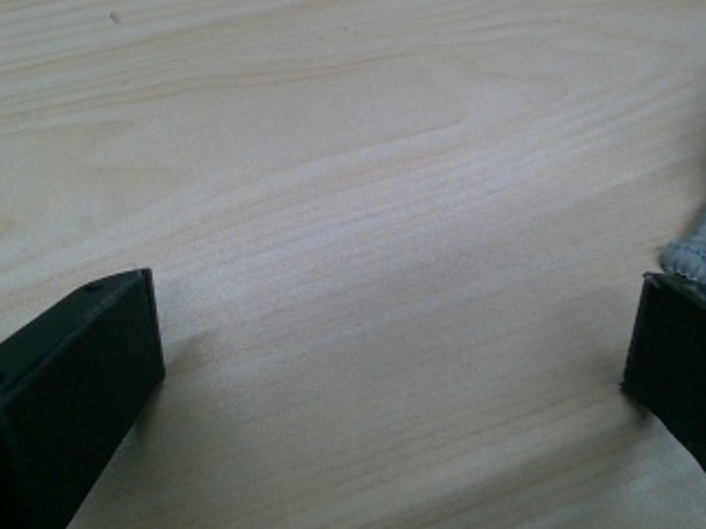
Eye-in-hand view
closest to lens, point <25, 287> or point <162, 80>: point <25, 287>
viewer distance to point <51, 100>: 13.1 centimetres
distance camera to point <343, 474>: 8.9 centimetres
distance from camera to point <537, 115>: 12.7 centimetres
camera-to-point <168, 263> distance: 10.9 centimetres
